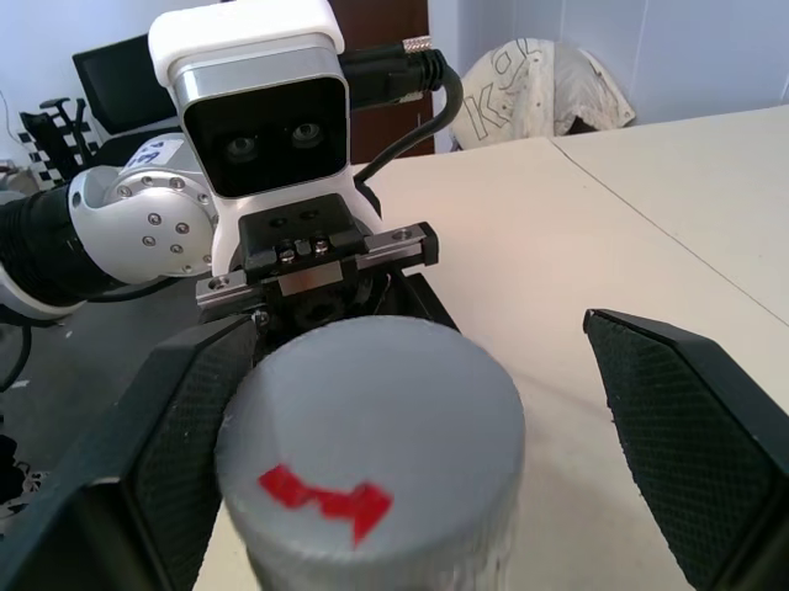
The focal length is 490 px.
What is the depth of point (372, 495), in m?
0.066
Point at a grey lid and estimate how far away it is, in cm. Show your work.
Pixel: (392, 403)
Edge pixels: (217, 463), (522, 440)
Size in pixels = sqrt((522 - 217)**2 + (463 - 440)**2) = 306 px
Real size ~ 4.5 cm
Distance = focal length * real size / size in pixels = 490 * 4.5 / 306 = 7.2 cm
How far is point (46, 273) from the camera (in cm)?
22.7
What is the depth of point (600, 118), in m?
1.046
